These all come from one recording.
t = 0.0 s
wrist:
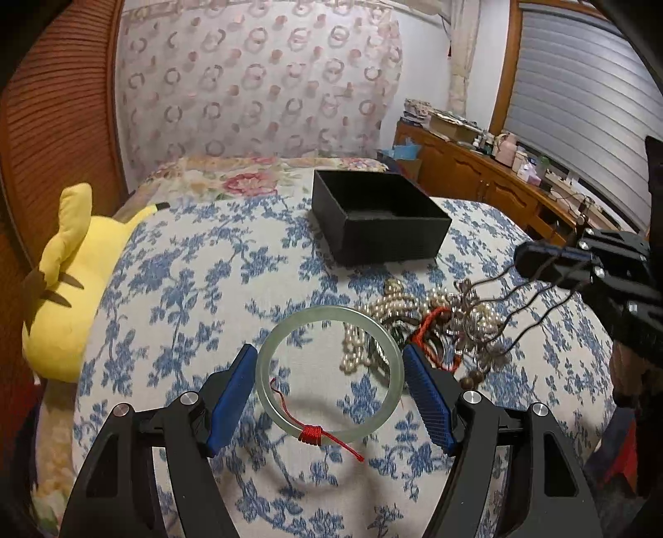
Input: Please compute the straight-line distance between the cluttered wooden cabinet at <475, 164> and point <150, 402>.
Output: 1804mm
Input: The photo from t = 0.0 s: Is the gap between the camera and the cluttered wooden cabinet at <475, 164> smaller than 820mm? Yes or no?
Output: no
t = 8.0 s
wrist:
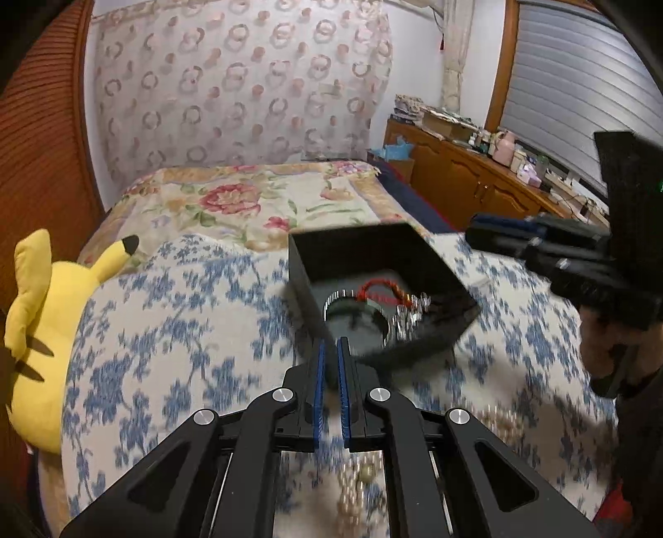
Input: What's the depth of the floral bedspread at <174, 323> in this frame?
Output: 201mm
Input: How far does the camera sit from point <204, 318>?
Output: 211mm
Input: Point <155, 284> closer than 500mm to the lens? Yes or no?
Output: yes
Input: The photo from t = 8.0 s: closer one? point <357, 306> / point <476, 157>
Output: point <357, 306>
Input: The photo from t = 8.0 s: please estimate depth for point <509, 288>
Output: 293mm
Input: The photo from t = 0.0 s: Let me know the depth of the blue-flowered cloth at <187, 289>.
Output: 211mm
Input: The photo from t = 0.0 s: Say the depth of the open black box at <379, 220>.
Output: 226mm
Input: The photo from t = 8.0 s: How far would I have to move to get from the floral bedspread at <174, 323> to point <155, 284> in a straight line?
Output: 64mm
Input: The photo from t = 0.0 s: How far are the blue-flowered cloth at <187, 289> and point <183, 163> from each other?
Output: 1220mm
